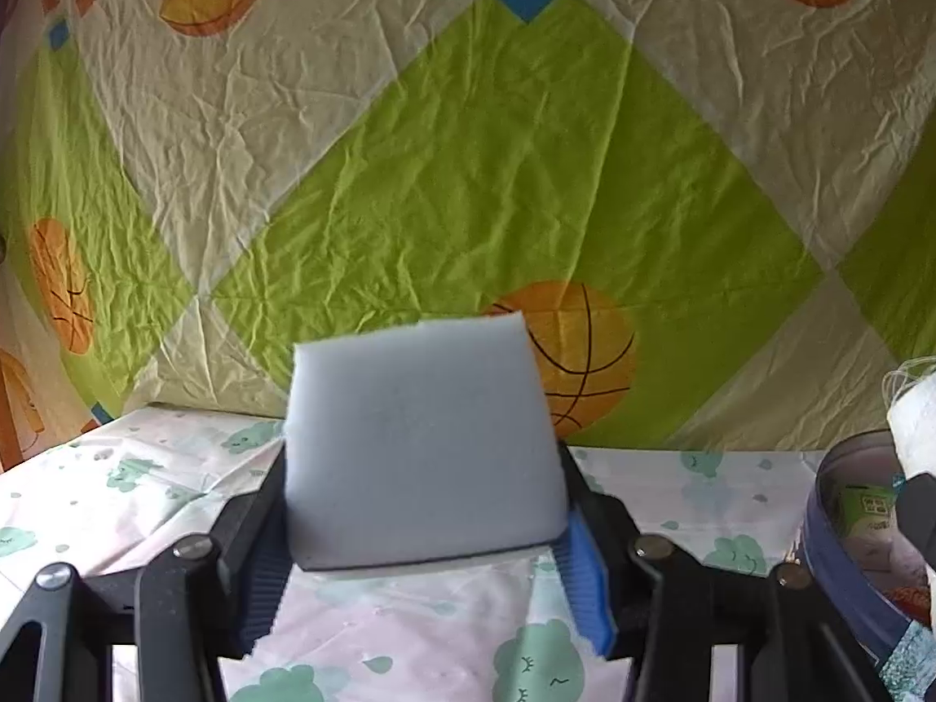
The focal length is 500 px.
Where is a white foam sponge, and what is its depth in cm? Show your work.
Location: (417, 435)
Opposite edges: (286, 458), (551, 426)
Apparent size = √((551 - 286)² + (458 - 426)²) = 267 px
Real size ≈ 5.6 cm
Distance = focal length · real size / apparent size = 500 · 5.6 / 267 = 10.5 cm
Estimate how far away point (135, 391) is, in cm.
50.9
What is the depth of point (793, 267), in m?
0.318
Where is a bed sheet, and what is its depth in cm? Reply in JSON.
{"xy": [412, 696], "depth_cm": 17.5}
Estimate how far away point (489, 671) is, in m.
0.189
